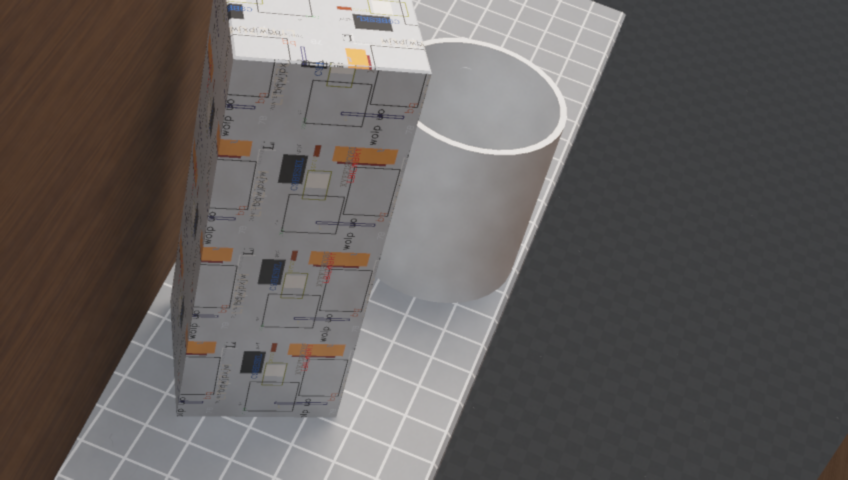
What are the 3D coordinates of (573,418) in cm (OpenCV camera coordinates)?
(17.8, 21.2, 171.0)

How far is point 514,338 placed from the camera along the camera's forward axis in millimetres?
1785

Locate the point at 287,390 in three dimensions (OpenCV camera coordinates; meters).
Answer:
(-0.059, 0.065, 0.618)

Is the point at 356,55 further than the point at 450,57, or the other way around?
the point at 450,57

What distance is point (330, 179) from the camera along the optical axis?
0.536m

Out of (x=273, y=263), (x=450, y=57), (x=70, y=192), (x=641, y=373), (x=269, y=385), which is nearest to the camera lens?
(x=70, y=192)

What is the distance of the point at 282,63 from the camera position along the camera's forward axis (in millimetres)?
494

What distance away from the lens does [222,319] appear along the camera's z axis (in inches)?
22.84

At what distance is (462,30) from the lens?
880 millimetres

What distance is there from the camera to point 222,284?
0.566 metres

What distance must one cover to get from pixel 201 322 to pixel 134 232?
1.79 inches

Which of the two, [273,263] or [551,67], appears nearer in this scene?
[273,263]

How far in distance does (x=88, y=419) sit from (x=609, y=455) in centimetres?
114.5

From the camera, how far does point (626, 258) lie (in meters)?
1.941

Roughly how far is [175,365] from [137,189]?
10.2 cm

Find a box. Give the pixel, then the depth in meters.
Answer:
(290, 199), 0.540 meters

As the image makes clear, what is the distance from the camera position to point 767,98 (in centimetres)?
229.9

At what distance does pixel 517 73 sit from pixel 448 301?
0.117m
